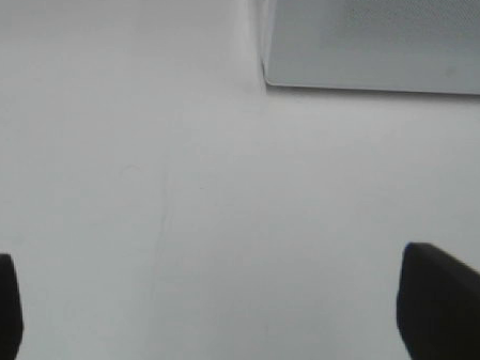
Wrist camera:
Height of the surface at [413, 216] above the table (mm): 0
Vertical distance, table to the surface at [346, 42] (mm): 71
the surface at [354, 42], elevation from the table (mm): 71
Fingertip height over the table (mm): 255
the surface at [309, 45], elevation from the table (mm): 67
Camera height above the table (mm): 366
